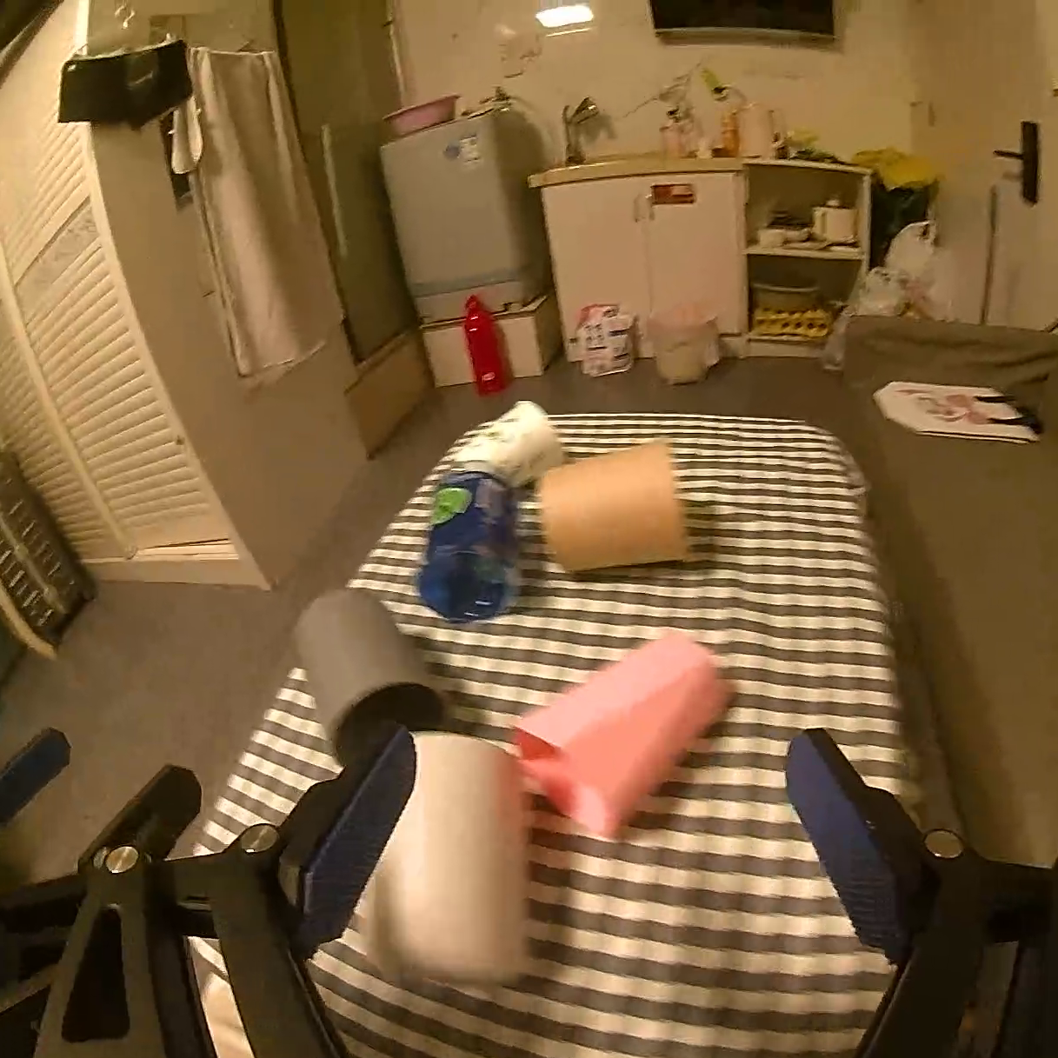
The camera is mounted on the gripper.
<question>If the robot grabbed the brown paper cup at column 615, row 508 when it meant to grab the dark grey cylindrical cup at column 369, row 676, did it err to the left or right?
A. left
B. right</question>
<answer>B</answer>
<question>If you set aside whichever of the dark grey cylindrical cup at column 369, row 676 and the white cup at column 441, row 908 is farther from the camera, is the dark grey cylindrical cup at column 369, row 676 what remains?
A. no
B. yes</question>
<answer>A</answer>
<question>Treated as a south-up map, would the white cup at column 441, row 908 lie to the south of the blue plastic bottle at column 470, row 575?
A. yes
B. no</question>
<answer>B</answer>
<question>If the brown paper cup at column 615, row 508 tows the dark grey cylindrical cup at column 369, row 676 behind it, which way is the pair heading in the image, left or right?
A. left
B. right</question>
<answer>B</answer>
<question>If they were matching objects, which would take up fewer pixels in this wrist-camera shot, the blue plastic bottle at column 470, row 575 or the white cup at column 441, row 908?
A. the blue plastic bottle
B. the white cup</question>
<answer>A</answer>
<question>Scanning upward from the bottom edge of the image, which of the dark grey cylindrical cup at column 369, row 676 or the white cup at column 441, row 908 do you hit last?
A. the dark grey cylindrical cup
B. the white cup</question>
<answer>A</answer>
